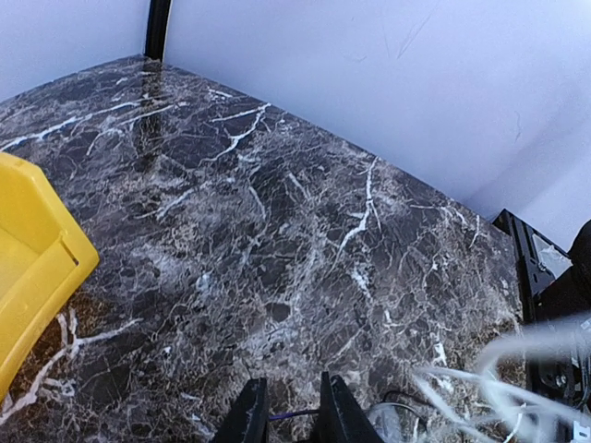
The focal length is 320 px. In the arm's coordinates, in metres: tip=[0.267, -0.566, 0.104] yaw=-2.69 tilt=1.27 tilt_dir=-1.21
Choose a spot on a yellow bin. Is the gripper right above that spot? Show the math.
Yellow bin: pixel (48, 256)
Spot straight below the gripper: (251, 432)
Gap right in the image ≈ -0.129 m
Gap up in the image ≈ 0.059 m
Image right, in the arm's axes = (cos(yaw), sin(yaw)) = (cos(-2.69), sin(-2.69)) = (-0.900, -0.436)
Image up, in the arm's axes = (-sin(yaw), cos(yaw)) = (0.436, -0.900)
Move = gap right × image right + gap up × image up = -0.129 × (-0.900, -0.436) + 0.059 × (0.436, -0.900) = (0.142, 0.003) m
Goal = tip + move = (0.267, -0.566) + (0.142, 0.003) = (0.409, -0.563) m
Distance to move = √(0.142² + 0.003²) = 0.142 m
Lined up (within 0.02 m)? 0.142 ≥ 0.02, so no
